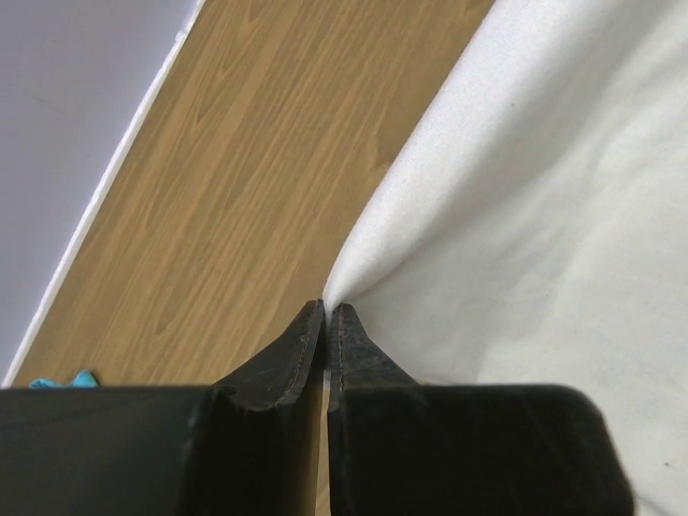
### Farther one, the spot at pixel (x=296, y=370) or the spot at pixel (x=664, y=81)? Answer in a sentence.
The spot at pixel (x=664, y=81) is more distant.

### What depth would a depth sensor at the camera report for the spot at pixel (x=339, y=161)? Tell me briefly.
Looks like 27.8 cm.

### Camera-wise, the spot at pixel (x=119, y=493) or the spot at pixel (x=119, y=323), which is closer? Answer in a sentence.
The nearer one is the spot at pixel (x=119, y=493).

